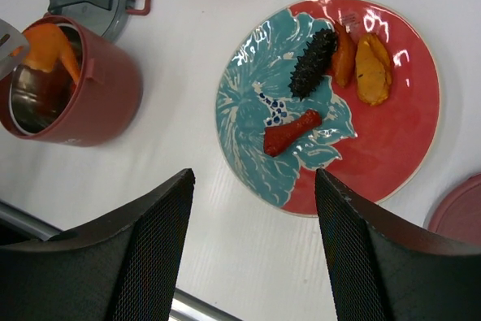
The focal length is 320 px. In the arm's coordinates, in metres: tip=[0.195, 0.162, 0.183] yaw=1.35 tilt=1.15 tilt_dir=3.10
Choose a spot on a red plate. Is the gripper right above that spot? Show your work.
Red plate: at (385, 155)
Going straight down, the gripper lands at: (320, 193)
Gap right in the image ≈ 0.061 m
Gap up in the image ≈ 0.030 m
Image right, in the arm's axes = (cos(yaw), sin(yaw)) = (cos(1.35), sin(1.35)) = (0.219, 0.976)
Image up, in the arm's axes = (-sin(yaw), cos(yaw)) = (-0.976, 0.219)
Move = gap right * image right + gap up * image up = 0.061 * (0.219, 0.976) + 0.030 * (-0.976, 0.219) = (-0.016, 0.066) m
New position = tip + move = (0.195, 0.162) + (-0.016, 0.066) = (0.179, 0.228) m
Length of the move = sqrt((-0.016)^2 + 0.066^2) = 0.068 m
Lined up (within 0.02 m)? 0.068 >= 0.02, so no
